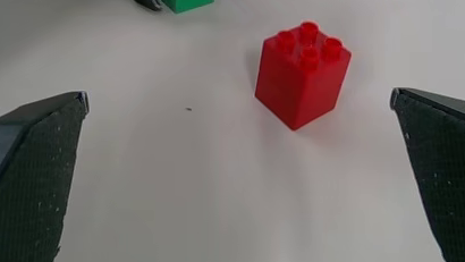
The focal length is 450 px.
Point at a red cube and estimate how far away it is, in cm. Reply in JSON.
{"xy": [304, 64], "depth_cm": 20.9}
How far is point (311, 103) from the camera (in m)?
0.22
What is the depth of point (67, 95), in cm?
9.8
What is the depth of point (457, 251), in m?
0.08
